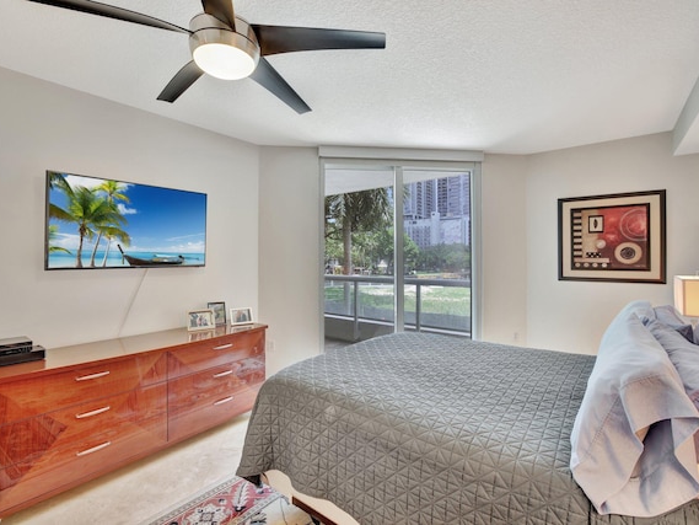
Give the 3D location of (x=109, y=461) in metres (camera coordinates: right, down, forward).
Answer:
(-1.44, 1.20, 2.10)

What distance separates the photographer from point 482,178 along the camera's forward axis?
3.81m

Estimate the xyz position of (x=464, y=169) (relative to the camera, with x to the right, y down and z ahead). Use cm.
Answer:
(128, -103, 379)

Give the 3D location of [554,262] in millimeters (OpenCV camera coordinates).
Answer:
(2212, -1, 3688)

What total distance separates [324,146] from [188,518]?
3117mm

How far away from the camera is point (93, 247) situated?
243cm

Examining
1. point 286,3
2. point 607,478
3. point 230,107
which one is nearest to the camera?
point 607,478

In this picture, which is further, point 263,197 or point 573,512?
point 263,197

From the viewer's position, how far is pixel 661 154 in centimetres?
312

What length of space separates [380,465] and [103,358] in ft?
5.85

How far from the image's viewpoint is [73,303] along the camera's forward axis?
2.39 meters

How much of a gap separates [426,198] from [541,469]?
3.19 meters

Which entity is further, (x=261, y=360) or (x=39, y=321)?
(x=261, y=360)

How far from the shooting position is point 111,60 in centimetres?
205

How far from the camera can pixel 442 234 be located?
392 cm

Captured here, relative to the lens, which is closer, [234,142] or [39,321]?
[39,321]

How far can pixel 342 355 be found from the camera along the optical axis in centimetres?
210

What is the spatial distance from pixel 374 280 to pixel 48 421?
9.20 feet

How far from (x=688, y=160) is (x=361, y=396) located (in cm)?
365

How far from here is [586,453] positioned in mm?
948

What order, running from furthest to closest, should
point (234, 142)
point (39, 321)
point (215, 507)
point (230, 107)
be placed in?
point (234, 142) > point (230, 107) > point (39, 321) > point (215, 507)

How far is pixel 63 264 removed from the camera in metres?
2.31

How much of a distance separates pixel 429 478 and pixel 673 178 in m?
3.62
